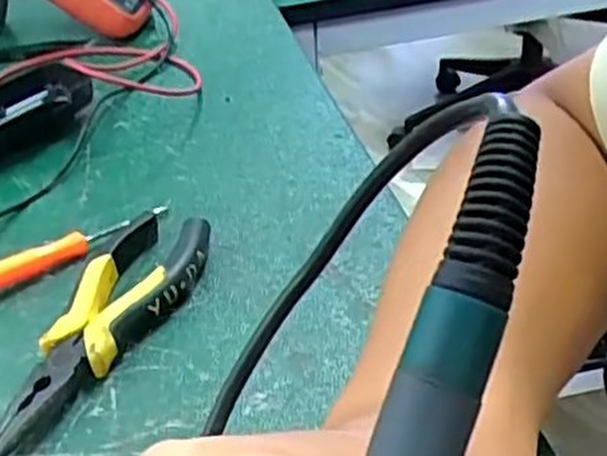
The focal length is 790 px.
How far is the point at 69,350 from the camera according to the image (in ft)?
1.045

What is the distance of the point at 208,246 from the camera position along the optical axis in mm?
380

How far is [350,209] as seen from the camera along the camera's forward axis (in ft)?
0.662

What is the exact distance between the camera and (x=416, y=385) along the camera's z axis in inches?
4.71

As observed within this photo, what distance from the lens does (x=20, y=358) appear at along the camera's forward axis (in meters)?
0.332

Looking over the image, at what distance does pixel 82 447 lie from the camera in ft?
0.961

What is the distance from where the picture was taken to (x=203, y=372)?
321mm

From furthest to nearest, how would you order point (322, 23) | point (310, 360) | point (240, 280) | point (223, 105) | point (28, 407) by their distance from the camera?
1. point (322, 23)
2. point (223, 105)
3. point (240, 280)
4. point (310, 360)
5. point (28, 407)

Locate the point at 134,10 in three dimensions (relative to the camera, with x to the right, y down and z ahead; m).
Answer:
(-0.132, -0.171, 0.610)

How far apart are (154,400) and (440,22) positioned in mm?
537

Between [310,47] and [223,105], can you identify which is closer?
[223,105]

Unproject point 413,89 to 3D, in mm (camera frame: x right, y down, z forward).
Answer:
(297, -376, 2147)

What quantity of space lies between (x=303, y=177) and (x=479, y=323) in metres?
0.318

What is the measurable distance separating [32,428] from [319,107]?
0.276 meters

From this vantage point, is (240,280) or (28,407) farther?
(240,280)

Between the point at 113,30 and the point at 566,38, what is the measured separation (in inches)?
53.65

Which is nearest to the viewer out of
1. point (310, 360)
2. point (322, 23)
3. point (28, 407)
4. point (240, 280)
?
point (28, 407)

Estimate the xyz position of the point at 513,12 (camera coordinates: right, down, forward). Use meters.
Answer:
(0.200, -0.204, 0.758)

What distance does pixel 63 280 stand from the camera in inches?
14.75

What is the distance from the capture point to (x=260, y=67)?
0.554m

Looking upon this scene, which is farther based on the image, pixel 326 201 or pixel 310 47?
pixel 310 47

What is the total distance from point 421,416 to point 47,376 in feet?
0.740

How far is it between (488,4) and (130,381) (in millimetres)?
539
